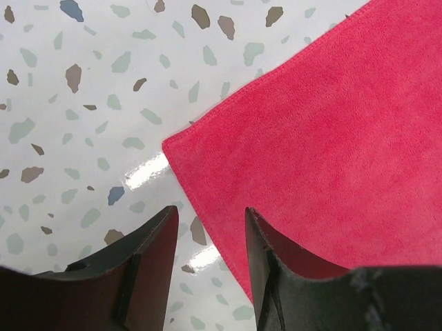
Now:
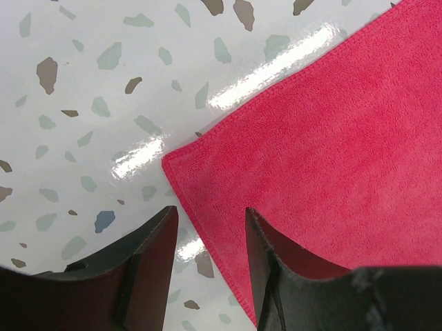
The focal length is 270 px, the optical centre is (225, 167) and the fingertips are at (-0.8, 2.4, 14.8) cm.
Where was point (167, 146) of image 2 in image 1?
[167, 132]
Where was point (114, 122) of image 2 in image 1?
[124, 114]
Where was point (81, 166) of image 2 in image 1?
[98, 149]
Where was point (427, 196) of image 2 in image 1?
[387, 174]
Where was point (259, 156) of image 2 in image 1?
[241, 139]
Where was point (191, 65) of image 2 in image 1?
[185, 68]
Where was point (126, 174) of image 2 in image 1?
[134, 156]
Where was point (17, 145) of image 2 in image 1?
[49, 133]
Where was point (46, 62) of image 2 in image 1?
[73, 68]
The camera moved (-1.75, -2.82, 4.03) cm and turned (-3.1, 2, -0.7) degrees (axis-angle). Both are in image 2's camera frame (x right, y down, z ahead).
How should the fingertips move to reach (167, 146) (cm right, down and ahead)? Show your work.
Same point in image 1: (167, 132)
Lens distortion: small
Without the rotation = (167, 132) rotated by (3.1, -2, 0.7) degrees = (157, 116)
Shift in y = 116 − 146 = -30 px
Pixels from centre = 116 − 167 = -51 px
Depth = (focal length × move down − pixels from centre × move ahead) ÷ shift = (270 × (-2.82) − (-51) × 4.03) ÷ (-30) = (-761.4 − (-205.53)) ÷ (-30) = -555.87 ÷ (-30) = 18.5 cm
Right of the camera = (x − centre x) × depth ÷ focal length = (167 − 225) × 18.5 ÷ 270 = -4.0 cm
Down from the camera = (y − centre y) × depth ÷ focal length = (146 − 167) × 18.5 ÷ 270 = -1.4 cm
From the fingertips = (right, down, depth) − fingertips = (-4.0, -1.4, 18.5) − (-0.8, 2.4, 14.8) = (-3.2, -3.8, 3.7) cm
Between the fingers? no
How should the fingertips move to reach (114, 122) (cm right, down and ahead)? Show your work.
Same point in image 1: (124, 114)
Lens distortion: small
Without the rotation = (124, 114) rotated by (3.1, -2, 0.7) degrees = (113, 96)
Shift in y = 96 − 122 = -26 px
Pixels from centre = 96 − 167 = -71 px
Depth = (focal length × move down − pixels from centre × move ahead) ÷ shift = (270 × (-2.82) − (-71) × 4.03) ÷ (-26) = (-761.4 − (-286.13)) ÷ (-26) = -475.27 ÷ (-26) = 18.3 cm
Right of the camera = (x − centre x) × depth ÷ focal length = (114 − 225) × 18.3 ÷ 270 = -7.5 cm
Down from the camera = (y − centre y) × depth ÷ focal length = (122 − 167) × 18.3 ÷ 270 = -3.0 cm
From the fingertips = (right, down, depth) − fingertips = (-7.5, -3.0, 18.3) − (-0.8, 2.4, 14.8) = (-6.7, -5.4, 3.5) cm
Between the fingers? no
